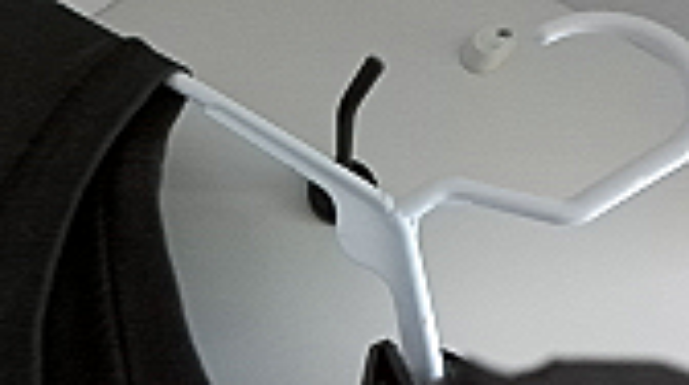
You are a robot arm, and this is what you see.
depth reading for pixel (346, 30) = 24.9 centimetres
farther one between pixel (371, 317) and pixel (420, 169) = pixel (420, 169)
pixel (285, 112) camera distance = 22.8 centimetres
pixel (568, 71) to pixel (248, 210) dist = 22.7 centimetres
